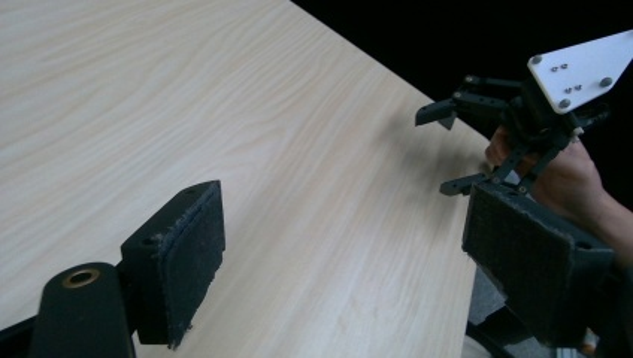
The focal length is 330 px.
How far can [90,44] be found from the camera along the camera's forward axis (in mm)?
297

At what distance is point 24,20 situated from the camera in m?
0.283

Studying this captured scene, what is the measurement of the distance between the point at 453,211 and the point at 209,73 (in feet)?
0.974

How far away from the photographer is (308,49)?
419 mm

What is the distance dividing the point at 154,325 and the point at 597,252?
8.9cm

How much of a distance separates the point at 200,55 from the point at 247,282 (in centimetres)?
24.4

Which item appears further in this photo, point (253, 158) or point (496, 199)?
point (253, 158)

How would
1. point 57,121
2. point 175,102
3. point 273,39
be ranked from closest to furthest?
point 57,121, point 175,102, point 273,39

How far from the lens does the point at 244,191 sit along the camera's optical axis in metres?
0.272

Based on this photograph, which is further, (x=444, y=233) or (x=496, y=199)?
(x=444, y=233)

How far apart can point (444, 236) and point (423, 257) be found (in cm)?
4.1

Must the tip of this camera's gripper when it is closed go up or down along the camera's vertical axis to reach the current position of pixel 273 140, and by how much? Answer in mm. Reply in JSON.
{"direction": "up", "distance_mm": 45}

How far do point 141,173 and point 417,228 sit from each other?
251 mm

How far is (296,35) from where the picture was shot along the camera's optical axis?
16.84 inches

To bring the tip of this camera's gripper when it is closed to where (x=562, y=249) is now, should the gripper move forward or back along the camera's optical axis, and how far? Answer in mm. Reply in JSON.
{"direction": "back", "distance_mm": 49}

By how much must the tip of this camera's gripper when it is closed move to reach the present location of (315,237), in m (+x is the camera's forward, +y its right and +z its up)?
(0.160, -0.010, -0.042)

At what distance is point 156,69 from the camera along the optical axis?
12.17 inches

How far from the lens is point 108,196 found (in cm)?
23.0

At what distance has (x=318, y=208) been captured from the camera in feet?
0.953

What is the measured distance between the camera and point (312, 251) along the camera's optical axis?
26.5cm

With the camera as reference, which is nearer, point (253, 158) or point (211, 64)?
point (253, 158)

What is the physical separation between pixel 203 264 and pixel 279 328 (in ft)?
0.537

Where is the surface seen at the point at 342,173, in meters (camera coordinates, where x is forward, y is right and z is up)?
(0.323, 0.026, 0.006)

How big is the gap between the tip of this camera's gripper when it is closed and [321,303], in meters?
0.157

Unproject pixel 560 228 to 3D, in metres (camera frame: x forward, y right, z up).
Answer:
(0.067, 0.051, -0.010)

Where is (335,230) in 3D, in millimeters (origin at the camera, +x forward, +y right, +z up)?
(285, 16, -45)

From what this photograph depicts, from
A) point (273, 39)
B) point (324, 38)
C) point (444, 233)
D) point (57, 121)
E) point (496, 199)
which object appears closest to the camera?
point (496, 199)
